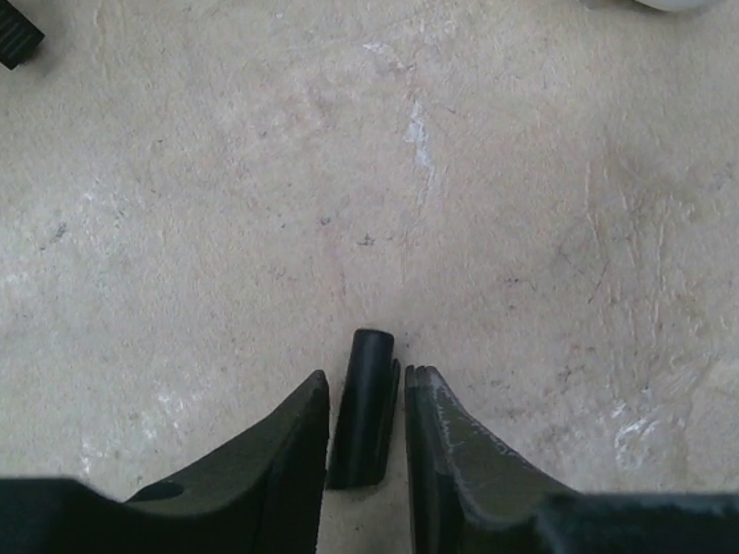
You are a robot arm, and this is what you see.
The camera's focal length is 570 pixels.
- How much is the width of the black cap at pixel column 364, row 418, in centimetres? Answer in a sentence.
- The black cap at pixel column 364, row 418 is roughly 1.5cm across.
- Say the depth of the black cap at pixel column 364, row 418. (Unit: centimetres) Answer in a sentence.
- The z-distance from the camera to the black cap at pixel column 364, row 418 is 14.8cm.
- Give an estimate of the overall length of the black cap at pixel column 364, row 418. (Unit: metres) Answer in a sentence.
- The true length of the black cap at pixel column 364, row 418, not its pixel size, is 0.042m.
